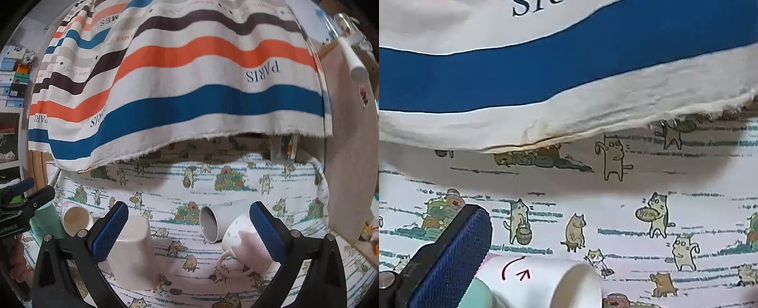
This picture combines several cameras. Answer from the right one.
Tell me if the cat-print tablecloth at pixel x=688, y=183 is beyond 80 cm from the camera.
No

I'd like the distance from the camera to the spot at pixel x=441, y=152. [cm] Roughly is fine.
39 cm

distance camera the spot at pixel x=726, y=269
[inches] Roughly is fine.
13 in

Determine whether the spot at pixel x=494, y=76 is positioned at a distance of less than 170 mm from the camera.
No

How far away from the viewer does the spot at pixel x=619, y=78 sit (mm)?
259 mm

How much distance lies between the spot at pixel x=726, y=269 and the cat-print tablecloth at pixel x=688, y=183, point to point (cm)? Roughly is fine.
11 cm

